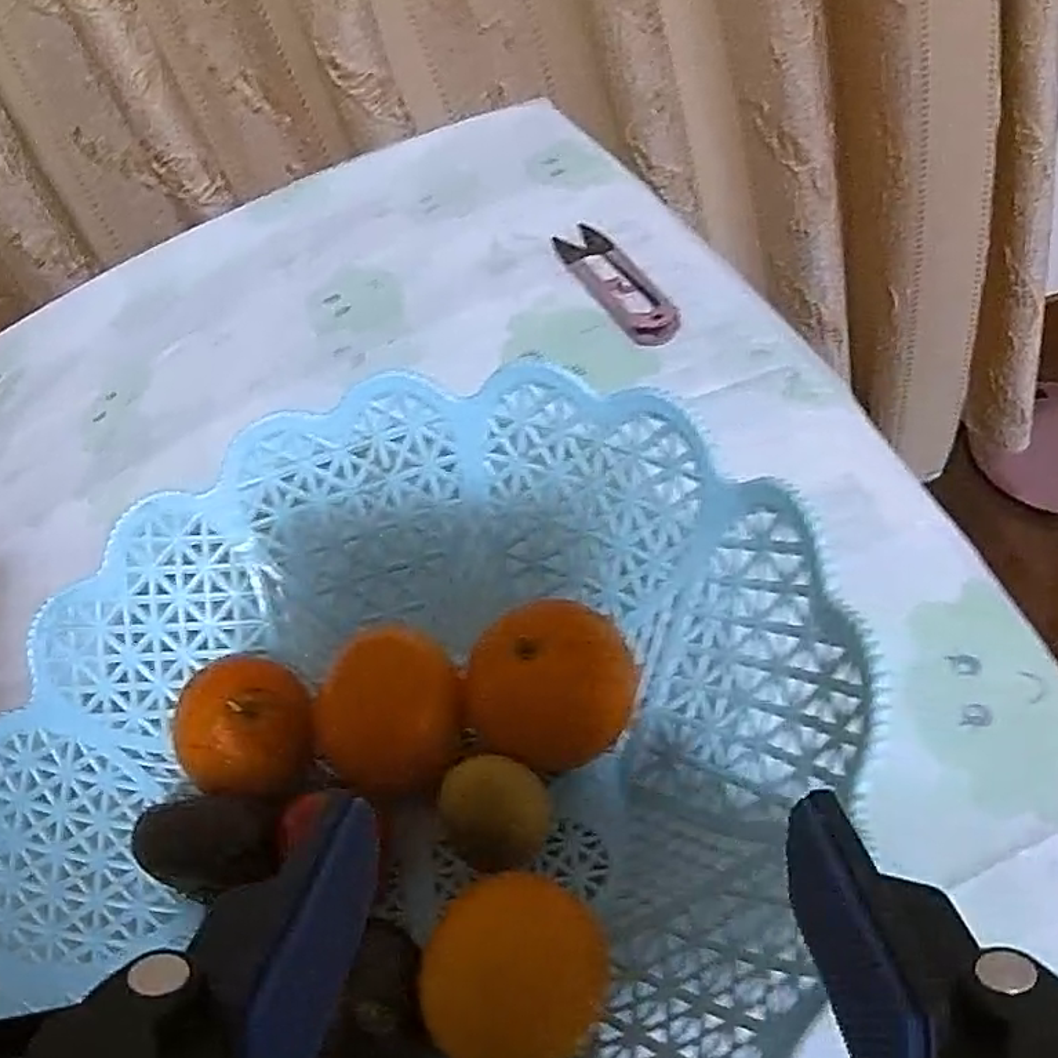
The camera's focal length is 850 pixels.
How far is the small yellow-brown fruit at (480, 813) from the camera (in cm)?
19.0
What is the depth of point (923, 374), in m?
0.92
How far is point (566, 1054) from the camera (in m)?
0.14
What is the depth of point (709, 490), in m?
0.18
